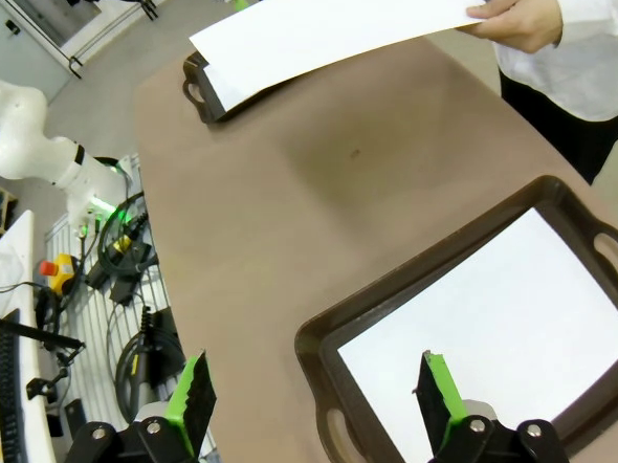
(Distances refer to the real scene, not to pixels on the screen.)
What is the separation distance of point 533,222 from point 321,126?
35.3cm

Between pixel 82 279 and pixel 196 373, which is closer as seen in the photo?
pixel 196 373

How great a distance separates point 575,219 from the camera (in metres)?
0.380

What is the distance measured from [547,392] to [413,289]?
19.9 cm

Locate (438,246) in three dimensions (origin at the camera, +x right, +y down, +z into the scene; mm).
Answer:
(149, 17, 418)

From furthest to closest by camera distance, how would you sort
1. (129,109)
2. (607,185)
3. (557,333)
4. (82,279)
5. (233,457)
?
(129,109) > (607,185) > (82,279) > (233,457) > (557,333)

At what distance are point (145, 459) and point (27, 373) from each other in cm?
98.4

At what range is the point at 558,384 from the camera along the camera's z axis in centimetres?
31.9

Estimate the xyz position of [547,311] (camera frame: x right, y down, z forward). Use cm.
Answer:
(26.8, 8.7, 35.8)

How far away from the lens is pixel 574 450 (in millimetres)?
267

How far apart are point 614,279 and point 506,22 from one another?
1.018ft

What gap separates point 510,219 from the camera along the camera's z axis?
41.6 centimetres

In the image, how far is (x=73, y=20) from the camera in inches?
123.72

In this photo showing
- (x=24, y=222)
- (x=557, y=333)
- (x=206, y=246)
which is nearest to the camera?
(x=557, y=333)

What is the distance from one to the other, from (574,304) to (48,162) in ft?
3.234

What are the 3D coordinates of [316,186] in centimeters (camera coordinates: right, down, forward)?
(1.1, -6.5, 54.5)

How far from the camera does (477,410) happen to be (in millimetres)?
92

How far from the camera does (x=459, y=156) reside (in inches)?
19.09

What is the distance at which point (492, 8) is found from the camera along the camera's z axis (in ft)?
0.974

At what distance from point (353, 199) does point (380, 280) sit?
5.38 inches

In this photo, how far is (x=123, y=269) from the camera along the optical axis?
0.767 metres

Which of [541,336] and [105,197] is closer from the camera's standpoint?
[541,336]

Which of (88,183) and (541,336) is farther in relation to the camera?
(88,183)
